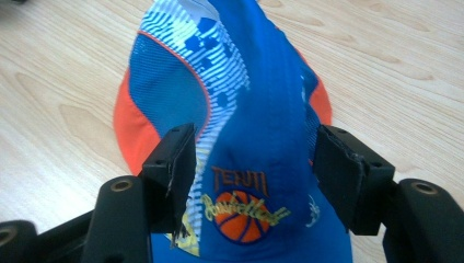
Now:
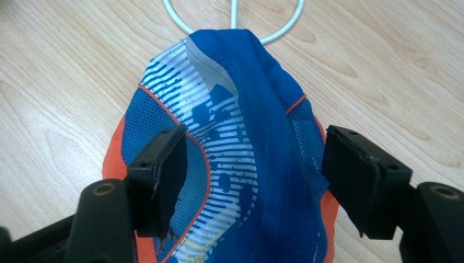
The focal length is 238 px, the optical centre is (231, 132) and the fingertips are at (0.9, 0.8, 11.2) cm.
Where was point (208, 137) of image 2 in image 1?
[202, 67]
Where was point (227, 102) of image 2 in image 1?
[212, 30]
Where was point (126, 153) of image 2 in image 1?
[135, 91]
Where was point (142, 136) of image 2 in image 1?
[147, 73]
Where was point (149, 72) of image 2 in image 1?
[145, 21]
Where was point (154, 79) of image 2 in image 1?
[150, 25]
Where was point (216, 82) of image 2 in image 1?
[201, 16]
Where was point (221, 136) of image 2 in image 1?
[213, 63]
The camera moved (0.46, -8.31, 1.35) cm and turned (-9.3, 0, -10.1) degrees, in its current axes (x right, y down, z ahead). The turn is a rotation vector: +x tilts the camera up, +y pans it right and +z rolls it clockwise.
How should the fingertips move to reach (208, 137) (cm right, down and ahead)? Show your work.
Same point in image 1: (202, 67)
Lens distortion: small
Corrected for the turn = (202, 67) rotated by (9.3, 0, 10.1) degrees = (216, 19)
Shift in y = 19 - 137 = -118 px
Pixels from centre = 19 - 132 = -113 px
Depth = (focal length · move down - pixels from centre · move ahead) / shift = (238 · (-8.31) - (-113) · 1.35) / (-118) = (-1977.78 - (-152.55)) / (-118) = -1825.23 / (-118) = 15.5 cm
Right of the camera = (x - centre x) · depth / focal length = (208 - 231) · 15.5 / 238 = -1.5 cm
Down from the camera = (y - centre y) · depth / focal length = (137 - 132) · 15.5 / 238 = 0.3 cm
Offset = (right, down, depth) - fingertips = (-1.5, 0.3, 15.5) - (0.9, 0.8, 11.2) = (-2.4, -0.5, 4.3) cm
Would the fingertips close on that exact spot? no
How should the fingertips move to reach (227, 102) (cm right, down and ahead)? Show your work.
Same point in image 1: (212, 30)
Lens distortion: small
Corrected for the turn = (212, 30) rotated by (9.3, 0, 10.1) degrees = (234, -21)
Shift in y = -21 - 102 = -123 px
Pixels from centre = -21 - 132 = -153 px
Depth = (focal length · move down - pixels from centre · move ahead) / shift = (238 · (-8.31) - (-153) · 1.35) / (-123) = (-1977.78 - (-206.55)) / (-123) = -1771.23 / (-123) = 14.4 cm
Right of the camera = (x - centre x) · depth / focal length = (227 - 231) · 14.4 / 238 = -0.2 cm
Down from the camera = (y - centre y) · depth / focal length = (102 - 132) · 14.4 / 238 = -1.8 cm
Offset = (right, down, depth) - fingertips = (-0.2, -1.8, 14.4) - (0.9, 0.8, 11.2) = (-1.1, -2.6, 3.2) cm
Would the fingertips close on that exact spot? no
